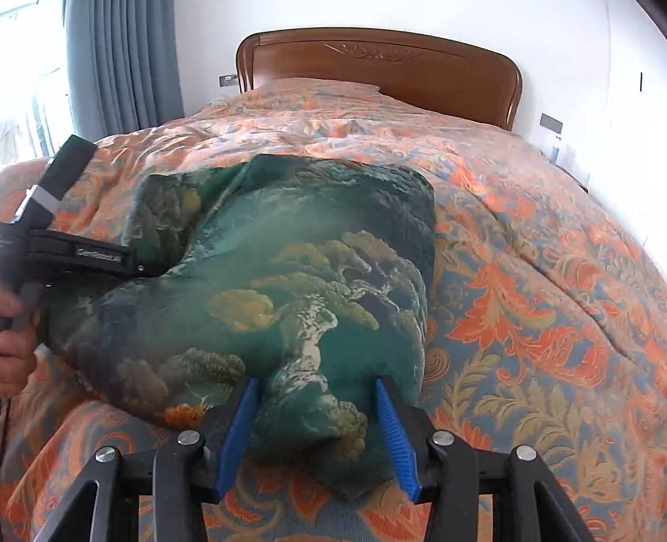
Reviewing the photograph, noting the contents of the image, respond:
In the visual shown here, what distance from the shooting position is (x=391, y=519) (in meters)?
0.11

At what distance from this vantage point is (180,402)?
10.8 centimetres

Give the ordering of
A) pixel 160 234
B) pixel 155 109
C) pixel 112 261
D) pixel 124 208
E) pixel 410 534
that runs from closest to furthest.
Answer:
pixel 410 534 → pixel 112 261 → pixel 160 234 → pixel 124 208 → pixel 155 109

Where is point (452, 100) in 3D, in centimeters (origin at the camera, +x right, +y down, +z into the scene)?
(69.9, -101.3, 141.5)

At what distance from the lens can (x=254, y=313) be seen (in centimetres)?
12.5

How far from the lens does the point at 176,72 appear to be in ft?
5.37

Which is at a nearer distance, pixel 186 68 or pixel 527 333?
pixel 527 333

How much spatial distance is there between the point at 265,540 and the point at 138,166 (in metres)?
0.64

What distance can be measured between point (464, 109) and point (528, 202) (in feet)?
4.57

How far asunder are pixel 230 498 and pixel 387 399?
100 mm

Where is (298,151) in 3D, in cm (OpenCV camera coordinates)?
(-5.4, -19.9, 45.7)

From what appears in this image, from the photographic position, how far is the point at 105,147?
554 millimetres

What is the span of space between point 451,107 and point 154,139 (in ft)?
5.03

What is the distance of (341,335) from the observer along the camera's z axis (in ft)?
0.40

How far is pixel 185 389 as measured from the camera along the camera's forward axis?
0.362 ft

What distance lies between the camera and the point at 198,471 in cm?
5.6

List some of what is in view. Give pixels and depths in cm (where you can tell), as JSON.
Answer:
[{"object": "patterned bedspread", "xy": [533, 308], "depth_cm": 22.5}, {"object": "thin cable", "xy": [3, 450]}, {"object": "wooden headboard", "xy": [381, 65], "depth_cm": 137.2}, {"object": "grey-blue curtain", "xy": [124, 50]}, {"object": "silky green garment", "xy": [281, 270], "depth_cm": 14.2}]

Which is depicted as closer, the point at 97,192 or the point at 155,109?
the point at 97,192
